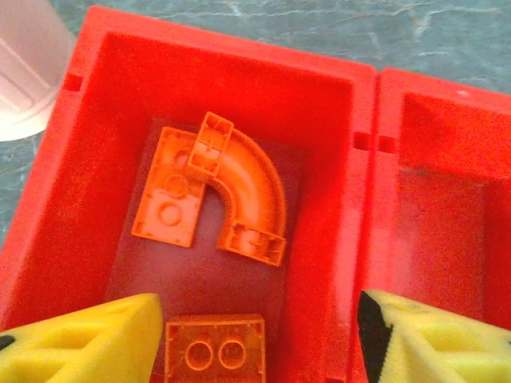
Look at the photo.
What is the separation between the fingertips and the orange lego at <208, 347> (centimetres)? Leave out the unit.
7.1
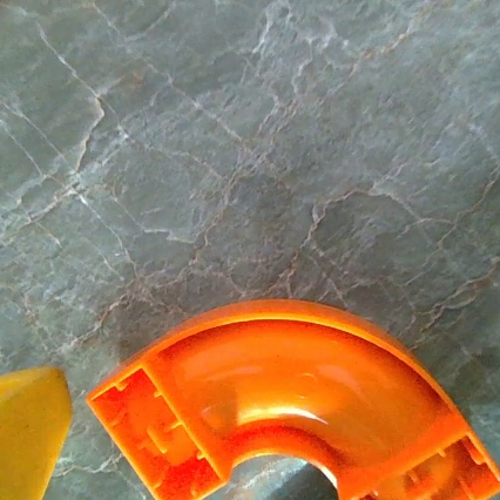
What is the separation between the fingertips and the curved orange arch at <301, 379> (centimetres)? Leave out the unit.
0.7
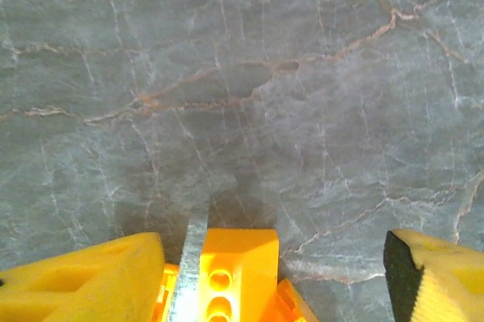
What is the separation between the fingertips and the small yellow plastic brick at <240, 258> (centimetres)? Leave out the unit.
3.7
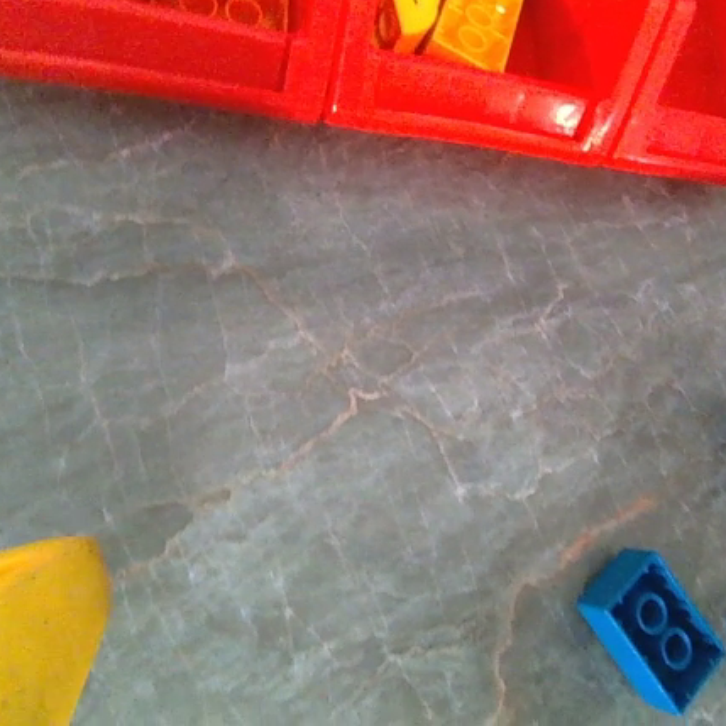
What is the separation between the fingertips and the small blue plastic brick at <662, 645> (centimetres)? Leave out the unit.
19.0
